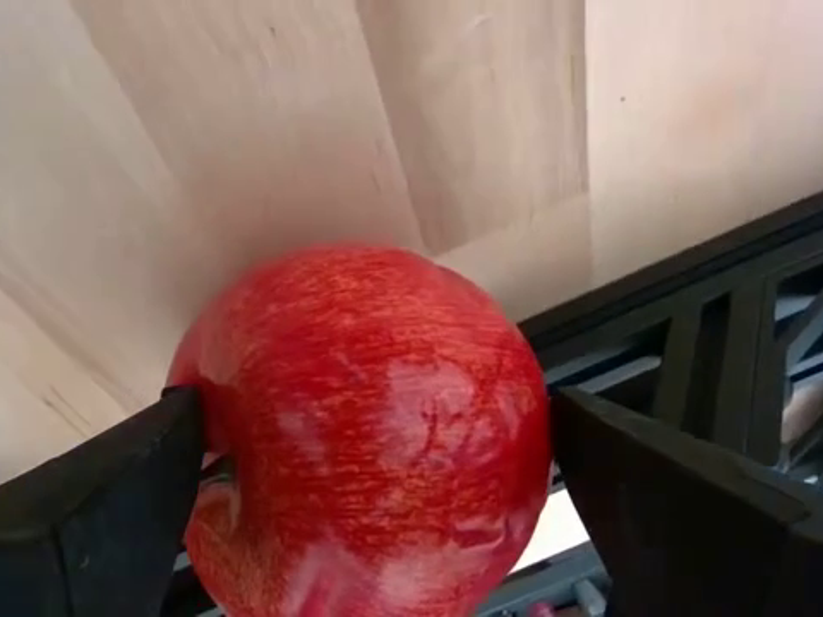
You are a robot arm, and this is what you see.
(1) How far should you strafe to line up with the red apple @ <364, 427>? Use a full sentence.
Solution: Relative to the jaws, the side-to-side position of the red apple @ <364, 427> is 0.6 cm to the left.
